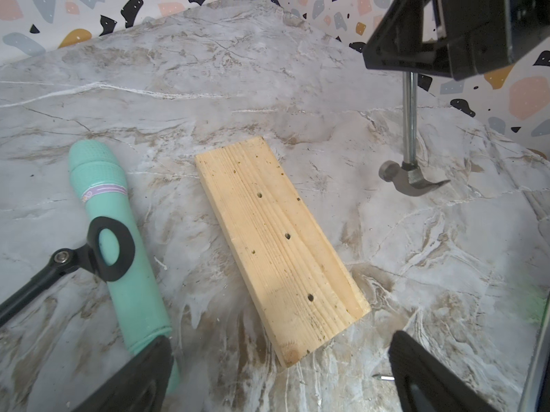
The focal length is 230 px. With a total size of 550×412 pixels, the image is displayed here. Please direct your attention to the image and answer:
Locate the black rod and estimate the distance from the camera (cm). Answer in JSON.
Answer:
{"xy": [8, 302], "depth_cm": 16.6}

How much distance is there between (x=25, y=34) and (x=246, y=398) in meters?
0.57

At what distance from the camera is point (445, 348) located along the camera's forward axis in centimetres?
20.2

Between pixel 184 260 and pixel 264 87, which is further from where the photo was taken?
pixel 264 87

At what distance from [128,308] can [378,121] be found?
377 mm

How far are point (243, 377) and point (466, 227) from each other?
28.8 centimetres

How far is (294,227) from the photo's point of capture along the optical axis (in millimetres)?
208

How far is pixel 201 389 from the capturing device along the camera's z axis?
0.18 m

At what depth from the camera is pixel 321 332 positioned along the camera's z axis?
0.17 meters

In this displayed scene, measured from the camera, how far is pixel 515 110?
384 millimetres

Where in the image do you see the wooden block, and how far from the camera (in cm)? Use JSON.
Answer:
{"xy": [279, 246], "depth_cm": 19.8}

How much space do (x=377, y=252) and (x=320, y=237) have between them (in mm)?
84

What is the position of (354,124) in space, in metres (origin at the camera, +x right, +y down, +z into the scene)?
(0.120, -0.113, 0.347)

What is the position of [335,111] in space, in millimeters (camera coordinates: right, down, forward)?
(93, -135, 358)

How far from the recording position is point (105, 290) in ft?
0.68

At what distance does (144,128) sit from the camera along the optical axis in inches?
12.14

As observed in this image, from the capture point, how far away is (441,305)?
222 mm

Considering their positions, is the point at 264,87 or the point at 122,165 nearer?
the point at 122,165

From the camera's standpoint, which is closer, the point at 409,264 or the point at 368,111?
the point at 409,264
